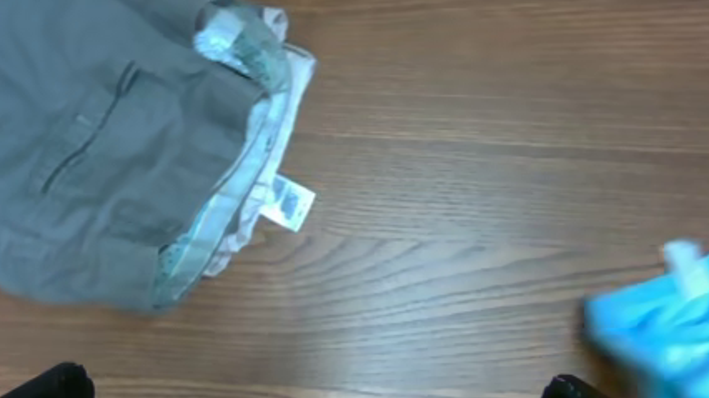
Q1. Between the spot at pixel x=475, y=202 and the spot at pixel x=210, y=97, which is at greater depth? Tell me briefly.
A1. The spot at pixel x=475, y=202.

Q2. How far is the spot at pixel x=463, y=232 to the spot at pixel x=689, y=232? Answer in a sentence.
A2. They're about 0.202m apart.

Q3. Depth reading at the spot at pixel x=689, y=232? Tell me briefly.
A3. Maybe 0.490m.

Q4. How far back from the lens is the spot at pixel x=463, y=232? Answer in a sentence.
A4. The spot at pixel x=463, y=232 sits about 0.469m away.

Q5. What's the camera depth reading for the spot at pixel x=581, y=240? Tell me briefly.
A5. Approximately 0.478m.

Q6. i need the depth for the spot at pixel x=545, y=25
Tell me briefly.
A6. 0.522m or so.

